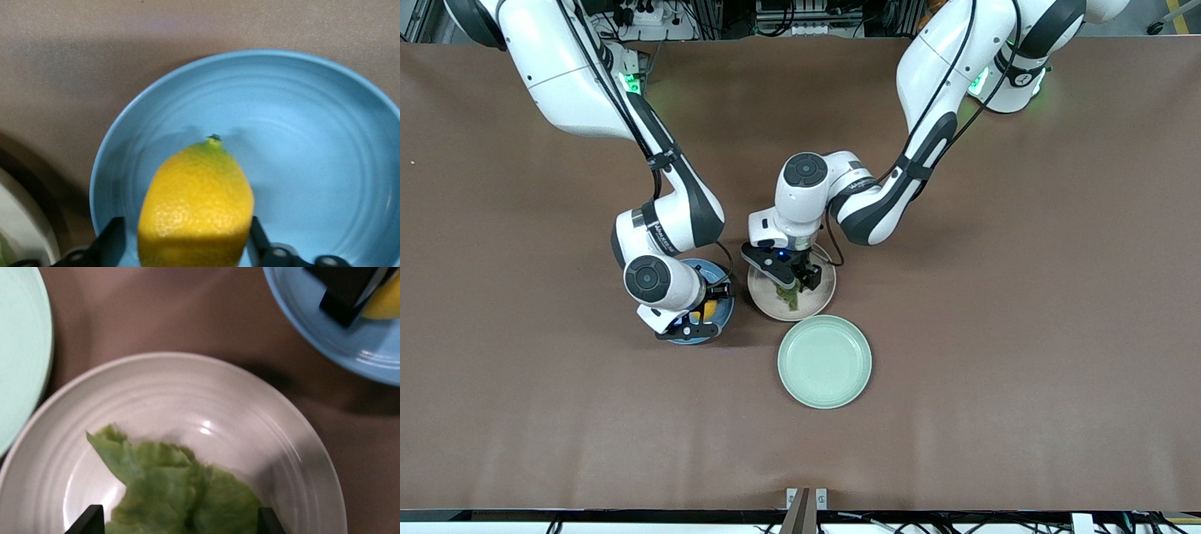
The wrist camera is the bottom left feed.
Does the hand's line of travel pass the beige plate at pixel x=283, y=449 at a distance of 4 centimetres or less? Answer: No
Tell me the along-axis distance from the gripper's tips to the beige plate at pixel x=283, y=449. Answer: 6 millimetres
